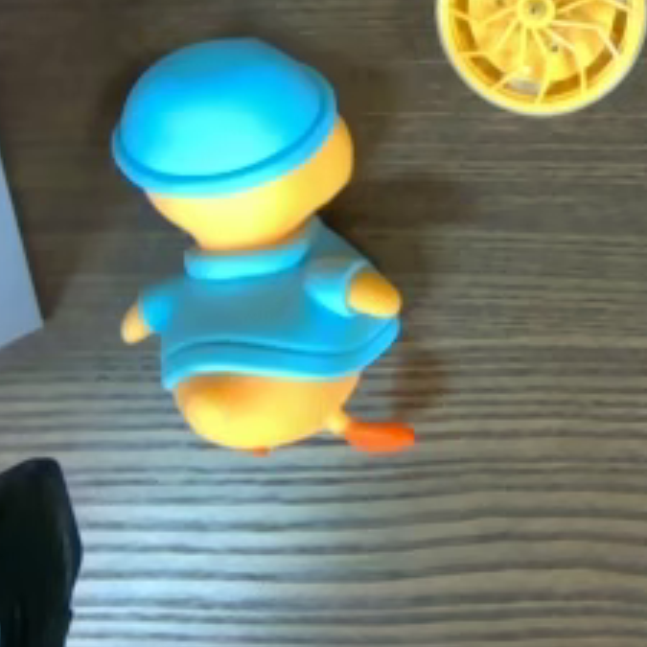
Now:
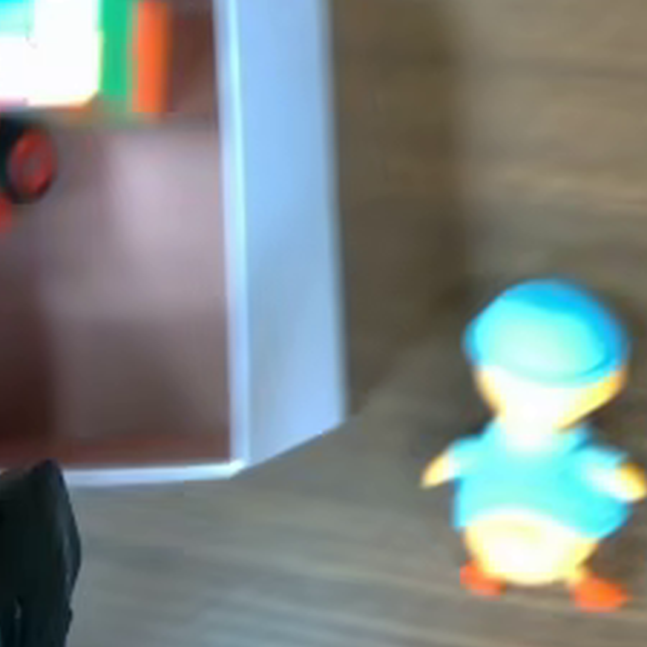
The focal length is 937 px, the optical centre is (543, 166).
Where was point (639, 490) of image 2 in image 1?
[389, 304]
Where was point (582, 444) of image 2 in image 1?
[306, 257]
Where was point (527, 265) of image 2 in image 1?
[208, 21]
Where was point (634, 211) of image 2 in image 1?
out of view
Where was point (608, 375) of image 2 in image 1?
[306, 156]
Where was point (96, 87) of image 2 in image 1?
out of view
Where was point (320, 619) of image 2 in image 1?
hidden
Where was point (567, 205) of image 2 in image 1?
out of view
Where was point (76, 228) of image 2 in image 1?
out of view
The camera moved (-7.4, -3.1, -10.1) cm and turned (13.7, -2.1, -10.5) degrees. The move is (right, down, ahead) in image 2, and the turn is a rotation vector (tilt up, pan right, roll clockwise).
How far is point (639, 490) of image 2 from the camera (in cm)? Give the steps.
Match in image 1: (389, 304)
Lens distortion: small
With the camera's turn undone = (389, 304) rotated by (-13.7, 2.1, 10.5) degrees = (370, 513)
Shift in x = 370 − 639 = -269 px
Pixels from centre = 370 − 543 = -173 px
Depth = (focal length × move right − pixels from centre × move ahead) ÷ shift = (937 × (-7.4) − (-173) × (-10.1)) ÷ (-269) = (-6933.8 − 1747.3) ÷ (-269) = -8681.1 ÷ (-269) = 32.3 cm
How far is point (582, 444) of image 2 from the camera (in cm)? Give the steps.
Match in image 1: (306, 257)
Lens distortion: small
With the camera's turn undone = (306, 257) rotated by (-13.7, 2.1, 10.5) degrees = (298, 445)
Shift in x = 298 − 582 = -284 px
Pixels from centre = 298 − 543 = -245 px
Depth = (focal length × move right − pixels from centre × move ahead) ÷ shift = (937 × (-7.4) − (-245) × (-10.1)) ÷ (-284) = (-6933.8 − 2474.5) ÷ (-284) = -9408.3 ÷ (-284) = 33.1 cm
